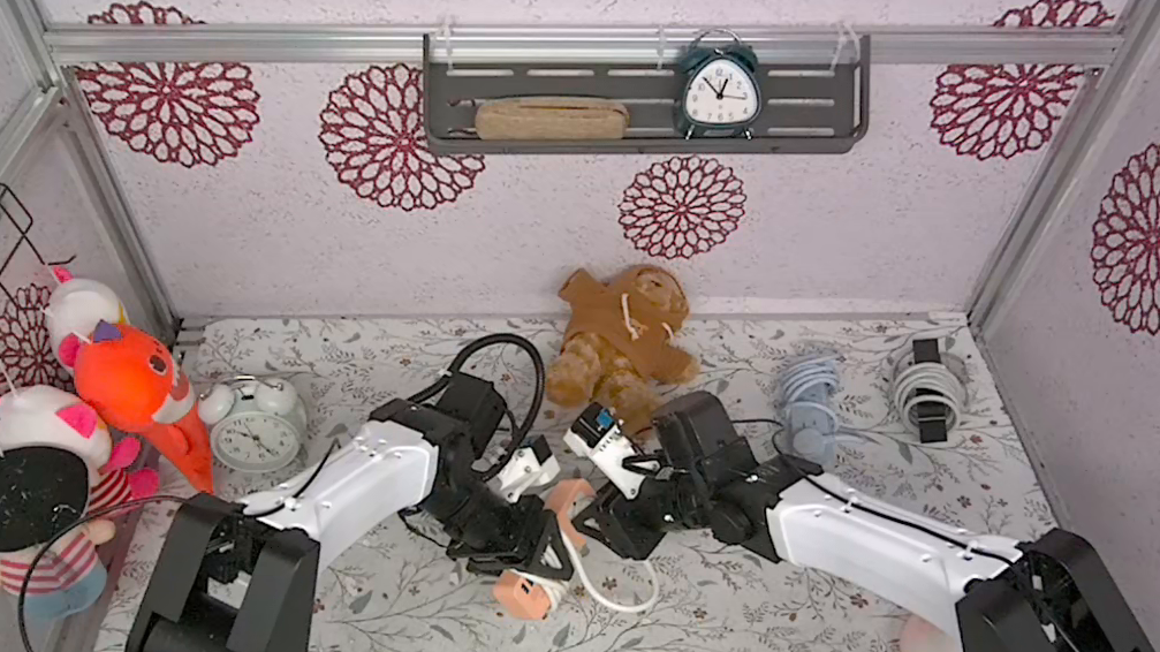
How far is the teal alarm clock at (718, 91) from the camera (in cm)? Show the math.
Actual span: about 9.6 cm
Opposite edges: (718, 45), (718, 137)
Span in the image = 137 - 45 = 92 px
Focal length: about 860 px
Distance = focal length * actual span / span in the image = 860 * 9.6 / 92 = 89.7 cm
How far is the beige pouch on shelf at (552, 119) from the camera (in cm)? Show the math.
Actual span: about 16.4 cm
Opposite edges: (475, 119), (630, 119)
Span in the image = 630 - 475 = 155 px
Distance = focal length * actual span / span in the image = 860 * 16.4 / 155 = 91.0 cm
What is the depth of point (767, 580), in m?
0.981
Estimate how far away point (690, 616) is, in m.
0.953
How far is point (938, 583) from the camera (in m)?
0.528
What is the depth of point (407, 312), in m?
1.255
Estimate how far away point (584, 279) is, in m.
1.165
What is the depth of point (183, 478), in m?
1.012
